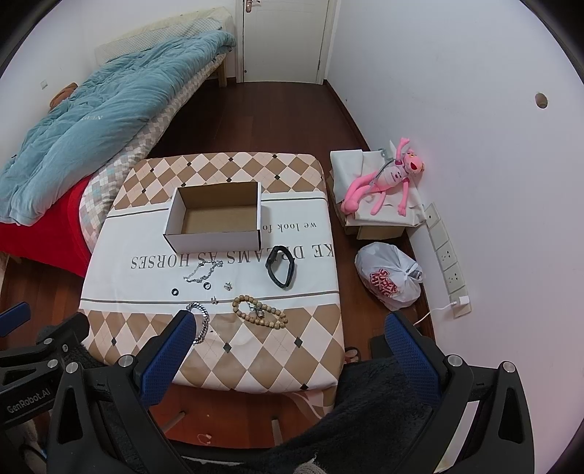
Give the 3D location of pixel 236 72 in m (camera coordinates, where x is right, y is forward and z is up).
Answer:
(-0.558, 1.778, 1.843)

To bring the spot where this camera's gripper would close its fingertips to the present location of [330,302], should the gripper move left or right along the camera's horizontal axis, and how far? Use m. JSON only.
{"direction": "right", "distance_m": 0.073}

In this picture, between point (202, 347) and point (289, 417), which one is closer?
point (202, 347)

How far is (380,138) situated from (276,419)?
1.422m

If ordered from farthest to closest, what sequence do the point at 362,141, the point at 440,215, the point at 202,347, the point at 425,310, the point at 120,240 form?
the point at 362,141 > the point at 425,310 > the point at 440,215 > the point at 120,240 > the point at 202,347

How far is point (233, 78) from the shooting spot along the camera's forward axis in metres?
1.848

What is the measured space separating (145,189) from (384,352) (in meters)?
0.966

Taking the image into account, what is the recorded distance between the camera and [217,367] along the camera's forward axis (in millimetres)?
323

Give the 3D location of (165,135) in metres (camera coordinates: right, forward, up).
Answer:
(-0.927, 1.343, 0.843)

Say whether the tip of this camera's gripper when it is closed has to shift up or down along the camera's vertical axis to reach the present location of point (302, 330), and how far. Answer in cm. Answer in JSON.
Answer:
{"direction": "down", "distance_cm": 10.5}

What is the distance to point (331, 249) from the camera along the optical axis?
0.454m

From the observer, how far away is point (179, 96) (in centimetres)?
84.4

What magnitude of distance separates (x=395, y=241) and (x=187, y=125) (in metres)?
1.623

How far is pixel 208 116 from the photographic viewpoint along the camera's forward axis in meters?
1.489

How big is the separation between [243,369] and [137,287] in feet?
0.871

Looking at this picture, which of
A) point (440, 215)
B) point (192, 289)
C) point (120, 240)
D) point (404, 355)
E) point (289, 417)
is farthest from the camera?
point (440, 215)

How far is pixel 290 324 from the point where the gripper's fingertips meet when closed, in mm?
262

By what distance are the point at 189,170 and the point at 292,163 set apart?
280 millimetres

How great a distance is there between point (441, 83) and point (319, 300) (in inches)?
34.67

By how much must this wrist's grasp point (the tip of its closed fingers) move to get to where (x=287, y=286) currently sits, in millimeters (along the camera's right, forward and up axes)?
(-5, 268, -31)

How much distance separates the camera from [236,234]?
14.94 inches

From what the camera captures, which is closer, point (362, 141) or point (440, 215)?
point (440, 215)

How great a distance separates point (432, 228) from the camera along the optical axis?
2.477ft

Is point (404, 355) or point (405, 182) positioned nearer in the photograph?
point (404, 355)

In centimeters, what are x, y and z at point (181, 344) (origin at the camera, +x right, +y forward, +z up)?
(-5.0, 8.9, -4.5)

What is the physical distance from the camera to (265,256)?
0.433m

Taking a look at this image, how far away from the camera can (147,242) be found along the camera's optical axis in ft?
1.396
